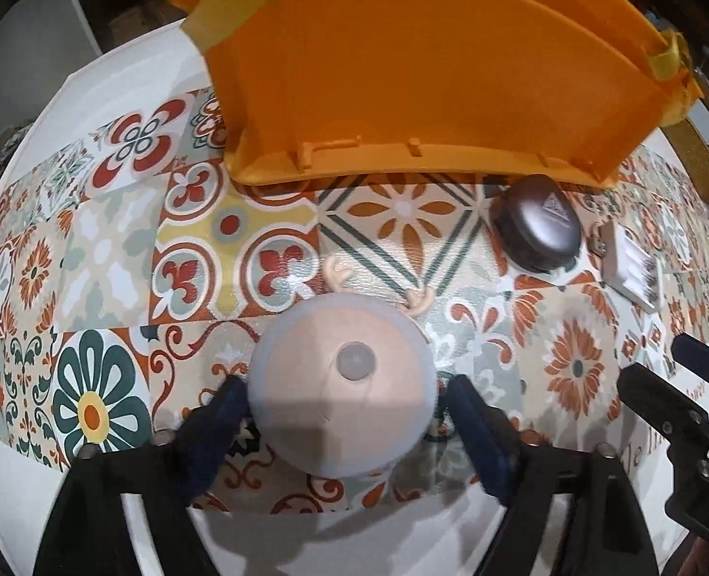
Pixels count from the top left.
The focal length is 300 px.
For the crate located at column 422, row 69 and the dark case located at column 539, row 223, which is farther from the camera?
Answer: dark case
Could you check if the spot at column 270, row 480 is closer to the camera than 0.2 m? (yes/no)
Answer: yes
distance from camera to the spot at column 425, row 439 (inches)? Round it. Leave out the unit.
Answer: 5
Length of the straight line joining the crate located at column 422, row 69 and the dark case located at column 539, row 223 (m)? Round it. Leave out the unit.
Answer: 0.09
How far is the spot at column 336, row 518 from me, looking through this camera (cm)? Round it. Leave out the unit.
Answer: 10
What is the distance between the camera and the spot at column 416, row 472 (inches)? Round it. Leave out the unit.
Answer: 4
